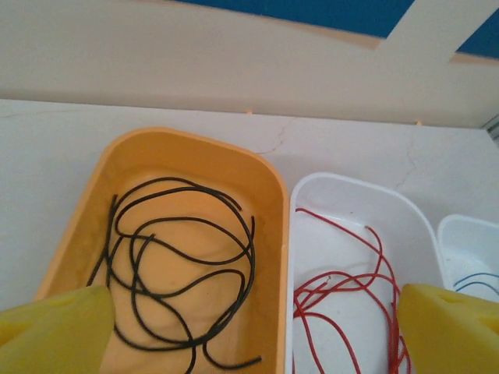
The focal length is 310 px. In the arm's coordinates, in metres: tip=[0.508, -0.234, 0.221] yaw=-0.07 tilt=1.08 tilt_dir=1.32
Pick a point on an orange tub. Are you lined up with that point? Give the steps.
Orange tub: at (160, 148)
Where the gripper would land if lowered vertically: (178, 360)
Error right in the image: about -0.044 m
Error up in the image: about 0.170 m
Image right, in the arm's axes = (cos(yaw), sin(yaw)) = (cos(-0.07), sin(-0.07)) = (0.998, -0.070)
Image up, in the arm's axes = (-sin(yaw), cos(yaw)) = (0.070, 0.998)
Move = error right * image right + error up * image up = -0.044 * (0.998, -0.070) + 0.170 * (0.070, 0.998) = (-0.032, 0.173) m
Target = tip + move = (0.508, -0.234) + (-0.032, 0.173) = (0.476, -0.061) m
Length of the move = sqrt((-0.032)^2 + 0.173^2) = 0.176 m
Lined up (within 0.02 m)? 0.176 >= 0.02, so no
